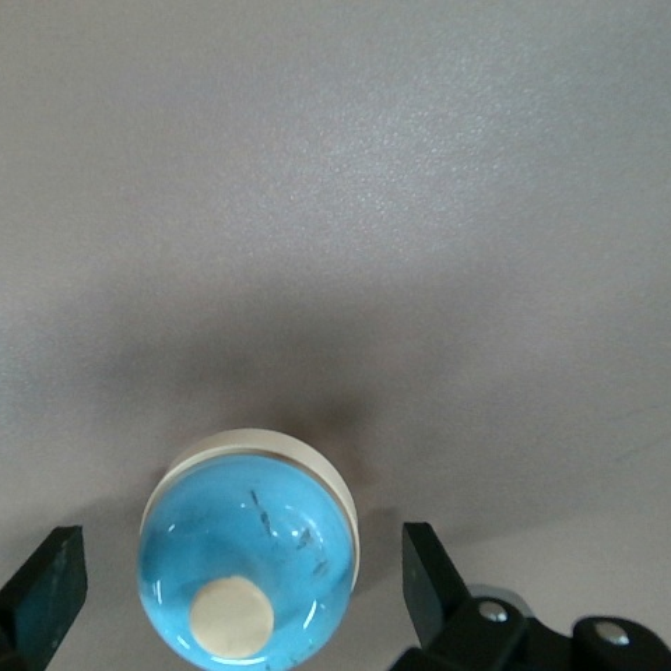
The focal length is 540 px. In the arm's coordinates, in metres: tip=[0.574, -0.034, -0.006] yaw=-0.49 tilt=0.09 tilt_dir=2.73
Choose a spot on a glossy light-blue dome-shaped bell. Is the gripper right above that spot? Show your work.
Glossy light-blue dome-shaped bell: at (249, 548)
Where the gripper would land: (242, 534)
Gap right in the image ≈ 0.006 m
Gap up in the image ≈ 0.014 m (measured in the arm's xy plane; from this camera angle, the point appears below the landing spot)
Image right, in the arm's axes = (cos(yaw), sin(yaw)) = (cos(-0.49), sin(-0.49)) = (0.882, -0.471)
Image up, in the arm's axes = (-sin(yaw), cos(yaw)) = (0.471, 0.882)
Move = gap right × image right + gap up × image up = 0.006 × (0.882, -0.471) + 0.014 × (0.471, 0.882) = (0.012, 0.010) m
New position = tip + move = (0.574, -0.034) + (0.012, 0.010) = (0.586, -0.024) m
Distance to move = √(0.012² + 0.010²) = 0.016 m
Lined up (within 0.02 m)? 0.016 < 0.02, so yes
